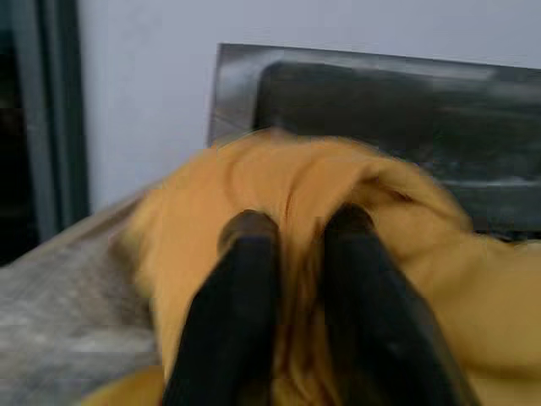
Input: i need the depth for point (x=332, y=320)
Give it in cm.
Output: 7.1 centimetres
Input: Based on this photo, what's the distance between point (x=332, y=320) and point (x=304, y=173)? Give it in cm.
Output: 3.9 centimetres
Input: What's the depth to point (x=304, y=173)? Give it in cm.
Output: 9.3 centimetres
Input: Estimate depth: point (x=232, y=205). Give it in cm.
Output: 10.9 centimetres
